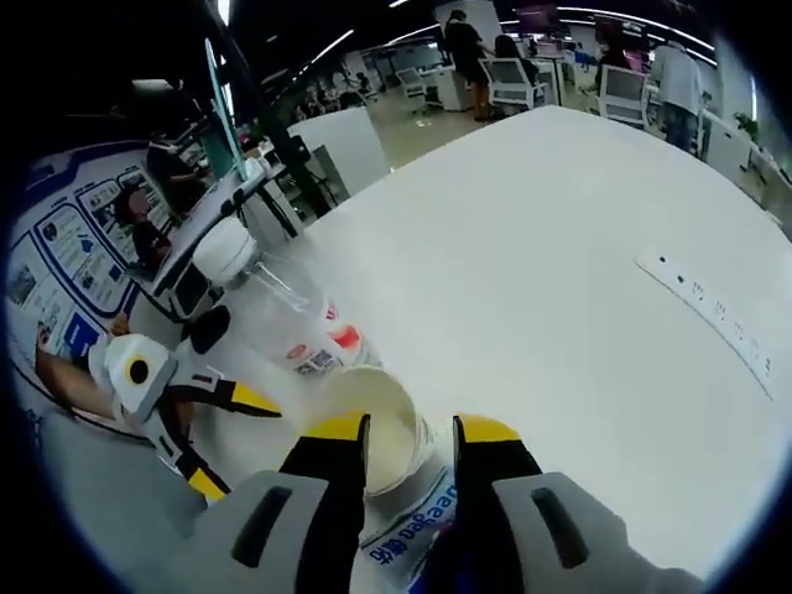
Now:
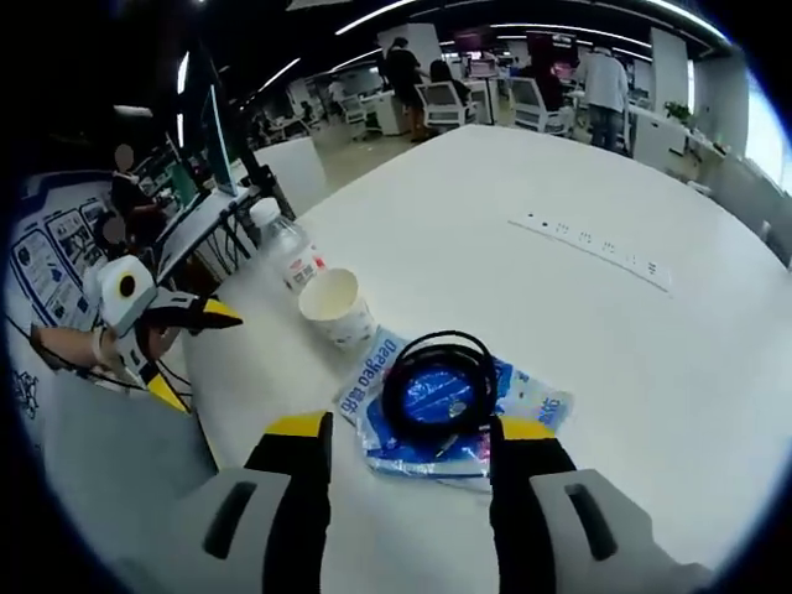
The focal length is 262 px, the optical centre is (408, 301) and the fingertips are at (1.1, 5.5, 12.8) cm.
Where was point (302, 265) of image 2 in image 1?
[309, 352]
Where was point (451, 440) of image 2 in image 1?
out of view
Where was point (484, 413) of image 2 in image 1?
out of view
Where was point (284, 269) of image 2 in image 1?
[277, 356]
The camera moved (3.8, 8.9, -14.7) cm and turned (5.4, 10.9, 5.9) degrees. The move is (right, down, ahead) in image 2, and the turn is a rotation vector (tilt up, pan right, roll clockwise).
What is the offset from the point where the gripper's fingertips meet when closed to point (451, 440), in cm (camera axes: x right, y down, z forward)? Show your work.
Match in image 1: out of view, so can't triangulate
Estimated depth ~ 17.6 cm
Right of the camera ~ 3.3 cm
Down from the camera ~ 10.5 cm
From the fingertips = (right, down, depth) - fingertips = (3.3, 10.5, 17.6) - (1.1, 5.5, 12.8) = (2.2, 5.0, 4.8) cm
Between the fingers? no
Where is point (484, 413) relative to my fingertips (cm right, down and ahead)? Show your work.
Match in image 1: out of view, so can't triangulate
Estimated depth ~ 18.1 cm
Right of the camera ~ 5.8 cm
Down from the camera ~ 8.6 cm
From the fingertips = (right, down, depth) - fingertips = (5.8, 8.6, 18.1) - (1.1, 5.5, 12.8) = (4.7, 3.1, 5.3) cm
Between the fingers? no
